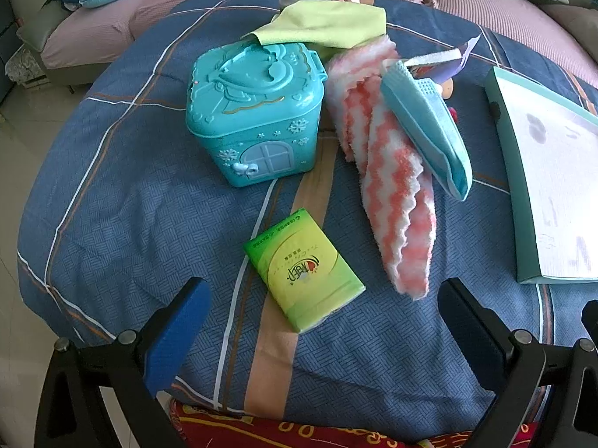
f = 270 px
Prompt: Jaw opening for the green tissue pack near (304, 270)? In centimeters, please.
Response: 5.0 centimeters.

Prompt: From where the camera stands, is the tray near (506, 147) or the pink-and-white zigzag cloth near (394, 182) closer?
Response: The pink-and-white zigzag cloth.

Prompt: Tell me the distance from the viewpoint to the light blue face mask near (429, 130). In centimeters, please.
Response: 14.1 centimeters.

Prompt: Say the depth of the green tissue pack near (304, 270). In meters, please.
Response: 0.159 meters.

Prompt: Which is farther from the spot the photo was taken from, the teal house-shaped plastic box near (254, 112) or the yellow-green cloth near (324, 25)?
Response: The yellow-green cloth.

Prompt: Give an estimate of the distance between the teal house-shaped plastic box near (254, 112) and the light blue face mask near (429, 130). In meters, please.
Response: 0.099 meters.

